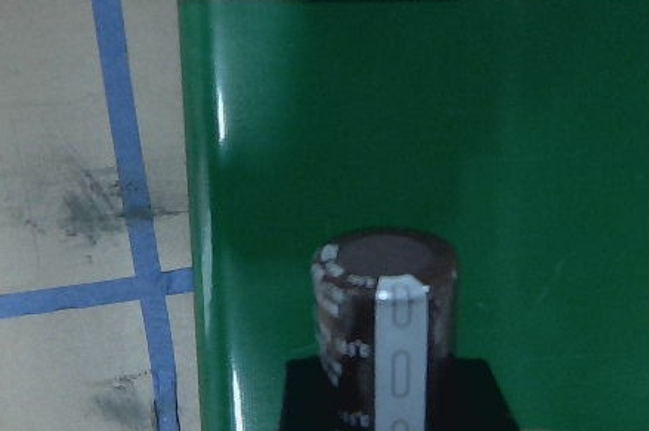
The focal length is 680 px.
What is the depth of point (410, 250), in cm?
14.6
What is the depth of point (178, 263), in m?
0.278
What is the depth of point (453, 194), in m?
0.214
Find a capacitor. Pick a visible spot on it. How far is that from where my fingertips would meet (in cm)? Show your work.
Where the fingertips would meet: at (385, 402), depth ≈ 16.0 cm
Capacitor: at (385, 281), depth ≈ 13.5 cm
Ahead = object depth − fingertip depth = 13.5 − 16.0 = -2.5 cm
Right of the fingertips ≈ -0.2 cm
Down from the fingertips ≈ -3.3 cm
Total distance = √(ahead² + right² + down²) = √((-2.5)² + (-0.2)² + (-3.3)²) = 4.1 cm
